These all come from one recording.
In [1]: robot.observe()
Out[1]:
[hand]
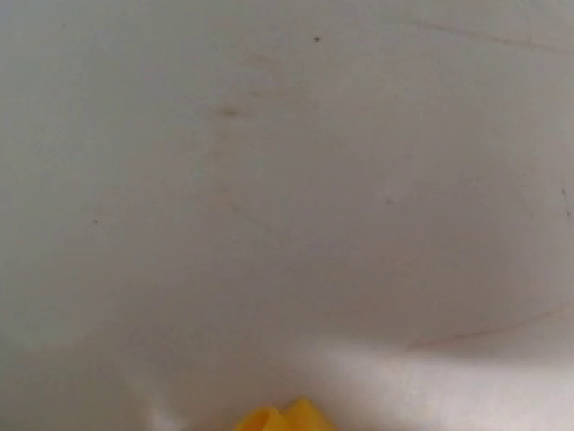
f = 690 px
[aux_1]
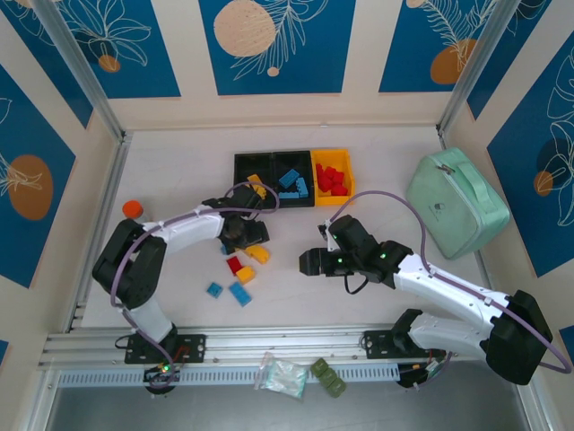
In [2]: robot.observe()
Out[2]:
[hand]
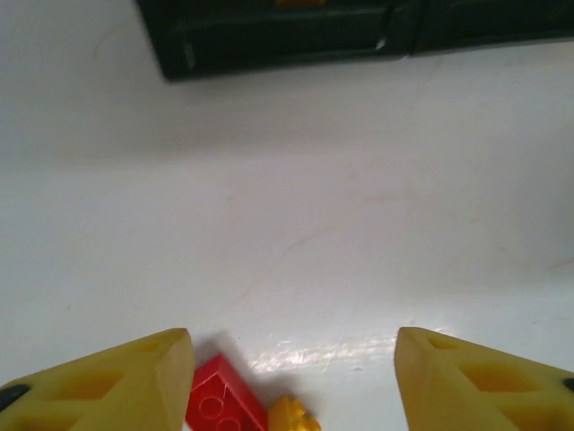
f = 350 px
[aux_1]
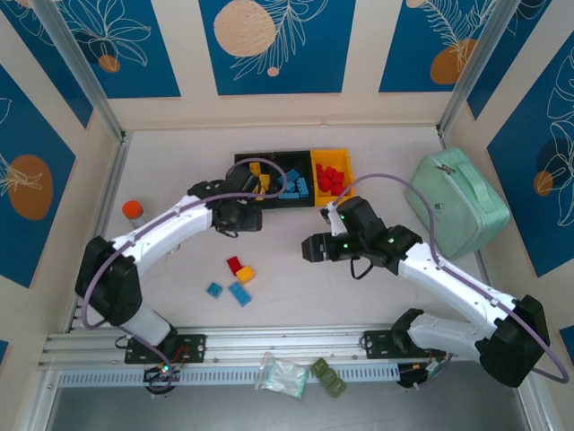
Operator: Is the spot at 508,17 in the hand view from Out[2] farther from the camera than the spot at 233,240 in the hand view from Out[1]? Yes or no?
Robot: Yes.
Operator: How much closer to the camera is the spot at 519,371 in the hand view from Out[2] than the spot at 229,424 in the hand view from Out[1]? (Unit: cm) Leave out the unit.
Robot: 3.9
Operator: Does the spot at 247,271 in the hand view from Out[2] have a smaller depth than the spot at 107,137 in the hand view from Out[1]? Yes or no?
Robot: No.
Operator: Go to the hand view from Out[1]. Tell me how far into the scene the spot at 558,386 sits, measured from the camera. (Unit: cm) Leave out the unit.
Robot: 11.1
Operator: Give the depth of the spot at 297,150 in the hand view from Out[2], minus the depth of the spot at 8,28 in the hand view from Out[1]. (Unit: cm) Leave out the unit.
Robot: 10.9
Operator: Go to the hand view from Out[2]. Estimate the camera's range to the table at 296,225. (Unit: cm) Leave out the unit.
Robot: 20.6
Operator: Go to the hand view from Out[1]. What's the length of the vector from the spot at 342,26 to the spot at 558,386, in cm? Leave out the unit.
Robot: 6.8
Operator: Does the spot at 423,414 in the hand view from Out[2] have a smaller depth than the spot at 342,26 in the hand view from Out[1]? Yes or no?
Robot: Yes.
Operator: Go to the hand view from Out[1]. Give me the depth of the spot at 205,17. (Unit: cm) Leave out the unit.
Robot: 9.5
